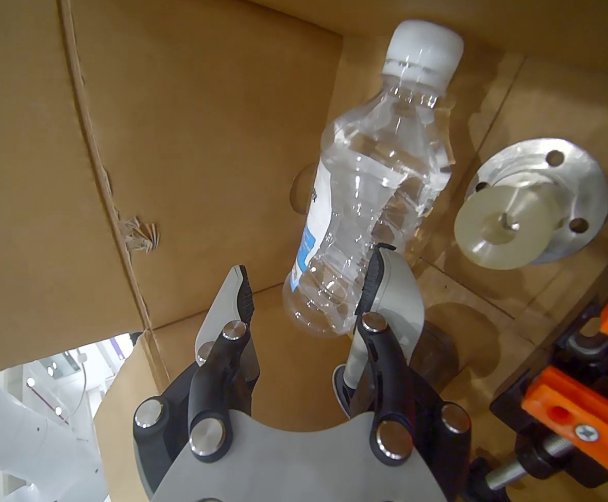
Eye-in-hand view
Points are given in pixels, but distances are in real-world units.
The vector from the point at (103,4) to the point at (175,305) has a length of 20.8 cm.
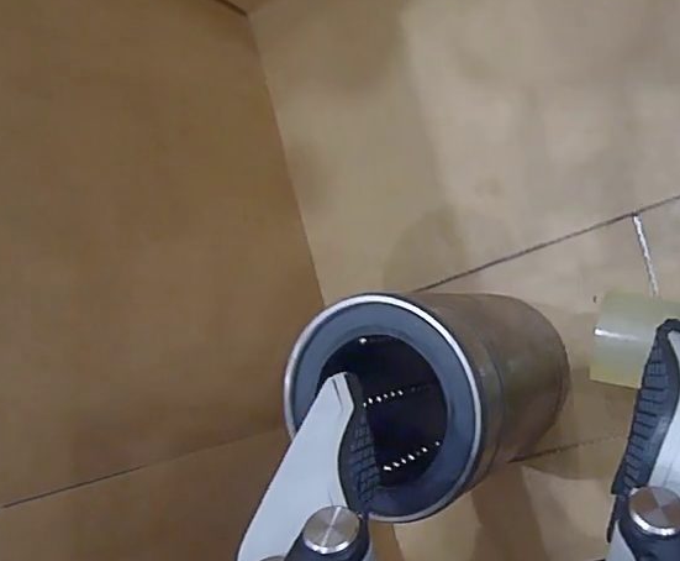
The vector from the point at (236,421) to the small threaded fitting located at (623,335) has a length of 10.9 cm.
